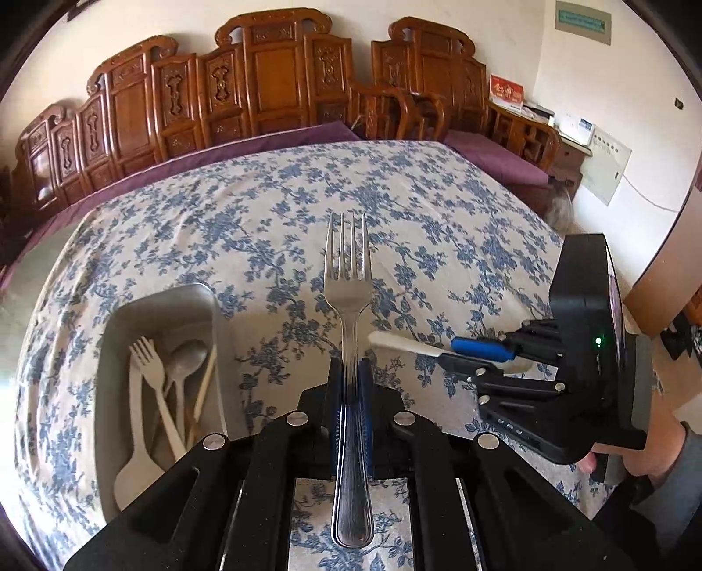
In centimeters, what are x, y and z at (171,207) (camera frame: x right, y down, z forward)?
(-32.6, -16.7, 39.3)

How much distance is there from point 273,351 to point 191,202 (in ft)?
1.15

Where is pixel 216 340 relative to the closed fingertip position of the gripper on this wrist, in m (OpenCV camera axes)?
(-0.095, -0.005, 0.044)

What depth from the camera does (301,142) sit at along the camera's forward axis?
0.89 m

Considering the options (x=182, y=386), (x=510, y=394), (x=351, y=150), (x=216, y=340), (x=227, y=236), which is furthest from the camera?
(x=351, y=150)

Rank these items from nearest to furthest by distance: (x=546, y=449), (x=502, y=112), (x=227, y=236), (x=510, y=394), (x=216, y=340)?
1. (x=546, y=449)
2. (x=510, y=394)
3. (x=216, y=340)
4. (x=227, y=236)
5. (x=502, y=112)

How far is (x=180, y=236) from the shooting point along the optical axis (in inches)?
13.17

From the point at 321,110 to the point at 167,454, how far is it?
130.2 centimetres

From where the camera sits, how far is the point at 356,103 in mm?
953

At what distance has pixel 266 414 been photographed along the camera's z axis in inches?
7.62

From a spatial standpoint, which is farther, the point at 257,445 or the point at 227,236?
the point at 227,236

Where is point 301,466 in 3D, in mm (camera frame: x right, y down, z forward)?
(-15, 50, 68)

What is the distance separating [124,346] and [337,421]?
241 millimetres

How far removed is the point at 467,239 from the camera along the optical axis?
347 mm

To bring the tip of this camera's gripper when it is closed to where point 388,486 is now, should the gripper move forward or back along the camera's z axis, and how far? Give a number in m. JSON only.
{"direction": "forward", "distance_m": 0.031}

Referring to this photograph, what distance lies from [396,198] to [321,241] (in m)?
0.16

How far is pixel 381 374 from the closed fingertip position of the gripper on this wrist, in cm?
9.9

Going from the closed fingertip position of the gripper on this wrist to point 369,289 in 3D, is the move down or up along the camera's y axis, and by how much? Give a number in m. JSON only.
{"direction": "up", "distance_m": 0.040}

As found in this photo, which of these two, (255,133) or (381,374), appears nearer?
(381,374)

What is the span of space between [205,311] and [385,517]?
0.758 feet

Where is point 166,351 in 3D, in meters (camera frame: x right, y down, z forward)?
(-0.181, 0.052, 0.218)

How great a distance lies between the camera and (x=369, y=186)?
42.7 centimetres

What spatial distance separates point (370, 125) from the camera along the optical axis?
88.3 centimetres

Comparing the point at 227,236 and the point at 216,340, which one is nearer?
the point at 216,340

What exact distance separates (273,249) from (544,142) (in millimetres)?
1377

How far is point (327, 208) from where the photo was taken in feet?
1.24

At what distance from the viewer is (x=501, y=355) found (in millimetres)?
190
